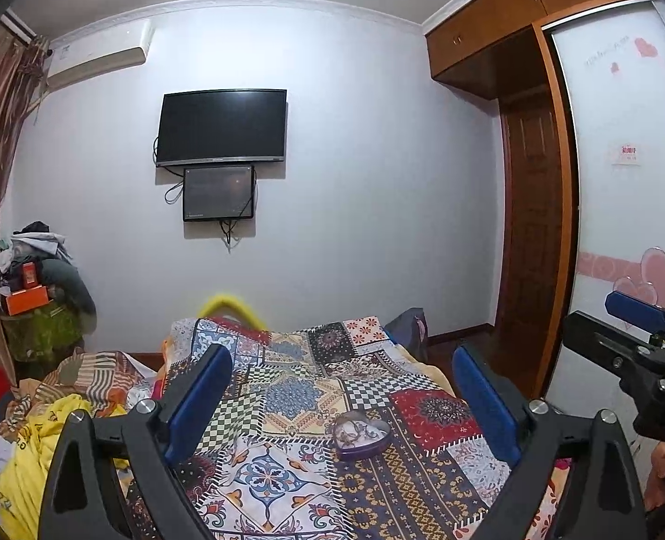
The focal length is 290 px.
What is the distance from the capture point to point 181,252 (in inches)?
56.82

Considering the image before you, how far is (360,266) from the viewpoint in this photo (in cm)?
177.2

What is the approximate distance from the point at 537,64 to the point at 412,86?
920 mm

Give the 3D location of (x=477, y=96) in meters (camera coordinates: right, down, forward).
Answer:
(1.187, -1.443, 1.817)

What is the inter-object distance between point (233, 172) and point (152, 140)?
57.0 cm

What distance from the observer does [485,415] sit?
84 mm

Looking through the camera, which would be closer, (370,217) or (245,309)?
(245,309)

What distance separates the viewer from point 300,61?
55.88 inches

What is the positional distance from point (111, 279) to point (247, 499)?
162.2 centimetres

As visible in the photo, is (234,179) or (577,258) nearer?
(577,258)

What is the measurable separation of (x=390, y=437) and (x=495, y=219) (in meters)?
2.177

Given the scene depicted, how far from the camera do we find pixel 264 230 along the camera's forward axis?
156.2 centimetres

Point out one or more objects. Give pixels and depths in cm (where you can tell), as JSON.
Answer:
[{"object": "small purple heart-shaped tin", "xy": [363, 438], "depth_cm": 42.1}, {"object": "wardrobe", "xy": [633, 202]}, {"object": "patchwork bedspread", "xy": [296, 488], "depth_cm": 31.3}, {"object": "TV", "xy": [222, 128], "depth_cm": 132.2}]

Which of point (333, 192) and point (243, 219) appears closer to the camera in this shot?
point (243, 219)

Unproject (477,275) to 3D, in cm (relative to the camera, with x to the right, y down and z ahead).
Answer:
(117.2, 4.4, 209.5)

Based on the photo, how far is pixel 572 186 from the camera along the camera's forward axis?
2.788 feet

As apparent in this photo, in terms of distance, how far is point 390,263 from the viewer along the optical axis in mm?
1834

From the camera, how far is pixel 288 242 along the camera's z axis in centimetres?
161.6
